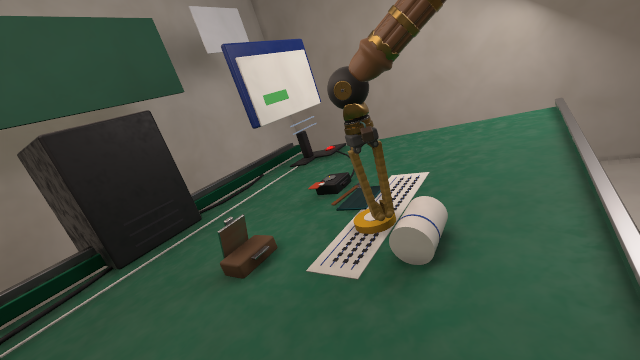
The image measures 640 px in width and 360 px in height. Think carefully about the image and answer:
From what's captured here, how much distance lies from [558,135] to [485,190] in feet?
1.50

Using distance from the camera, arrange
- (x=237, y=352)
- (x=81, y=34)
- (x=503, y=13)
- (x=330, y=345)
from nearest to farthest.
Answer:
(x=330, y=345) < (x=237, y=352) < (x=81, y=34) < (x=503, y=13)

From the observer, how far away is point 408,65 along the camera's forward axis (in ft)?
9.07

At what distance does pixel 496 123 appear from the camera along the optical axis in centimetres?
137.7

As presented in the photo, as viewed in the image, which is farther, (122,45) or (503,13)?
(503,13)

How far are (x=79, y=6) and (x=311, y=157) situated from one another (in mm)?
1986

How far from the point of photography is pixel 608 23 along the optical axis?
1.99 metres

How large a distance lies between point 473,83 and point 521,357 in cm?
265.9

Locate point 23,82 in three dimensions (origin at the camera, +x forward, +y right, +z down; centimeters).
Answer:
(142.2, -146.2, -48.1)

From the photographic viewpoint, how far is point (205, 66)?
2.82 m

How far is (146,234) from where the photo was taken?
121.9 centimetres

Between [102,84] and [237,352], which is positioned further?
[102,84]

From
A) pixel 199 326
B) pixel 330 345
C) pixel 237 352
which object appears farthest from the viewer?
pixel 199 326

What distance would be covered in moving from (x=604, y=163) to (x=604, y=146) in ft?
0.44

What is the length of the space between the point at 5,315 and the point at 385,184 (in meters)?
1.32

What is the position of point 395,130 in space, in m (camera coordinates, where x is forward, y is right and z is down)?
(3.098, 0.811, -0.532)

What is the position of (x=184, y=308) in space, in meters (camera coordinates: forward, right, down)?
(0.739, -0.347, 0.329)

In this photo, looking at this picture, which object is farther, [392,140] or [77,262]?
[392,140]

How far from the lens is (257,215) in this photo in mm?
1230

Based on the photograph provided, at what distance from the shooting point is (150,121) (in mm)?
1271

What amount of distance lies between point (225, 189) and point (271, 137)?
1.86 meters

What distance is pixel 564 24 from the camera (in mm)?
2099

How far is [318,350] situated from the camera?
0.49m
